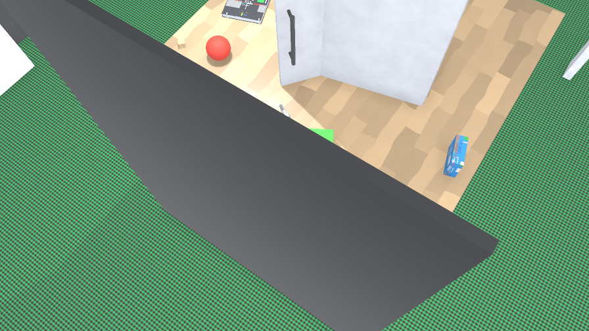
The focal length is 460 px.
Where along the depth axis is the point at (562,315), counting from the camera? Tell me briefly.
Answer: The depth is 5.8 ft.
Of the point at (174,23) and the box at (455,155), which has the smaller depth? Tell me briefly.
Answer: I'd say the box at (455,155).
please estimate depth for the point at (117,228)
Tell me briefly.
Answer: The point at (117,228) sits about 6.4 ft away.
Please report the distance between the lens and the point at (487,25). Tell me briefly.
Answer: The camera is 4.6 ft from the point at (487,25).
How far is the point at (469,197) from where the picture was taken? Tell me briefly.
Answer: About 6.5 ft.
Quick sanity check: the point at (111,277) more than 9 ft out from the camera?
Answer: No.
i need the depth for the point at (474,182)
Tell me briefly.
Answer: The depth is 6.6 ft.
